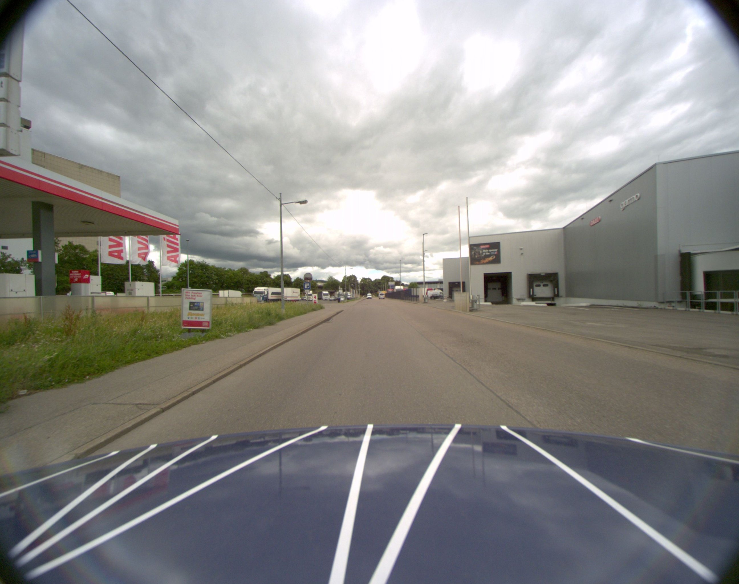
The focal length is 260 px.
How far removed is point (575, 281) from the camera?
1207 inches

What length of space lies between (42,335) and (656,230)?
29.7 meters

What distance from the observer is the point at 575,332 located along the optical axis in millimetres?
9412

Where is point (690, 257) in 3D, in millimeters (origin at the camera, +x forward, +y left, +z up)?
(16491, -20314, 2378)

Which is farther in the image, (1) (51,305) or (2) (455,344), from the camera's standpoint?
(1) (51,305)

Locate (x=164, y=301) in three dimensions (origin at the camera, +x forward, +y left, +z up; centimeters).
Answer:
(1372, 1093, -35)

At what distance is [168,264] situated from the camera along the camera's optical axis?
98.8ft

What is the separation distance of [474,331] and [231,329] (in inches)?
378

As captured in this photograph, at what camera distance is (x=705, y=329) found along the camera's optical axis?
31.1ft

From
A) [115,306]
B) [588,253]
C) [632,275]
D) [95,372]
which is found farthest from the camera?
[588,253]

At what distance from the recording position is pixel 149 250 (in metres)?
29.7

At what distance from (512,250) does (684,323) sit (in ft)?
87.1

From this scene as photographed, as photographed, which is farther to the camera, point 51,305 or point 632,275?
point 632,275

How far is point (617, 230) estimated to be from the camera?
21.5 metres

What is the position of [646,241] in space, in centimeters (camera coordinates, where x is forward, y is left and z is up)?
(1804, -1916, 367)

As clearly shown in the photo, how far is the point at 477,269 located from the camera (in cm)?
3737

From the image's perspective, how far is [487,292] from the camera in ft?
141

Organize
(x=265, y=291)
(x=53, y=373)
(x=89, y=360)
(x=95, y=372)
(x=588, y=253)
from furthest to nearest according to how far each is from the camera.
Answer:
(x=265, y=291), (x=588, y=253), (x=89, y=360), (x=95, y=372), (x=53, y=373)

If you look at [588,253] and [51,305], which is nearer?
[51,305]

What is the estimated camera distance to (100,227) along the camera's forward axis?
1290cm

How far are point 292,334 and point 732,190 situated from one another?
1056 inches

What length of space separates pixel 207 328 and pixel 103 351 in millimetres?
2608

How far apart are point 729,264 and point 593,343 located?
14776mm
